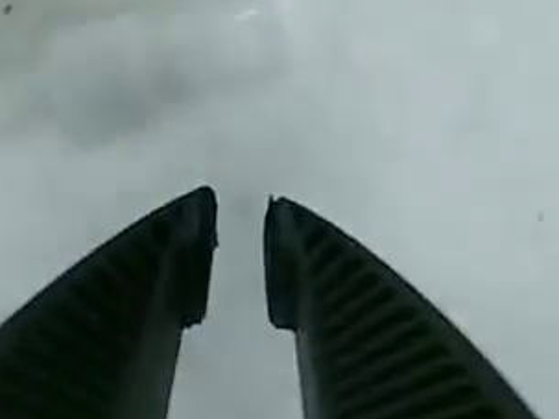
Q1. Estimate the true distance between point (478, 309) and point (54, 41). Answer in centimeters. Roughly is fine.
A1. About 11 cm.

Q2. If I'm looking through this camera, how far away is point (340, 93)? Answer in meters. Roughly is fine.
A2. About 0.17 m.

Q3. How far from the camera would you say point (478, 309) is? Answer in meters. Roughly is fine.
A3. About 0.20 m.

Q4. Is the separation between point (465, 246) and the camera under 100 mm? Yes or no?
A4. No.

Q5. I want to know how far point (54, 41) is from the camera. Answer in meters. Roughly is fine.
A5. About 0.17 m.

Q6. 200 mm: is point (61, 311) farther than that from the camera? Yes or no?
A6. No.

